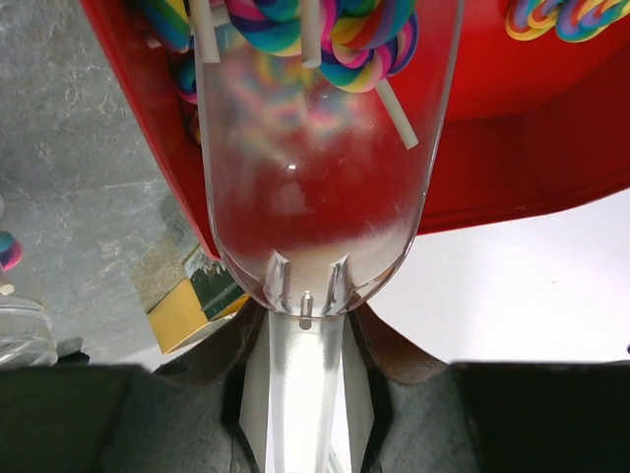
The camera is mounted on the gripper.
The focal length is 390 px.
<question>does pixel 83,89 sit further than 27 centimetres away from the lens
(A) No (B) Yes</question>
<answer>A</answer>
<question>How far off is pixel 487,255 from whoever took this picture?
(A) 100.1 centimetres (B) 55.2 centimetres</question>
<answer>B</answer>
<question>the depth at pixel 503,35?
(A) 14.9 centimetres (B) 31.6 centimetres</question>
<answer>A</answer>
<question>Can you tell how far pixel 534,293 is from the camera?
(A) 116.8 centimetres (B) 52.2 centimetres (C) 78.1 centimetres</question>
<answer>B</answer>
<question>Find the distance between pixel 493,124 and the camera.
(A) 45.1 centimetres (B) 20.6 centimetres</question>
<answer>B</answer>
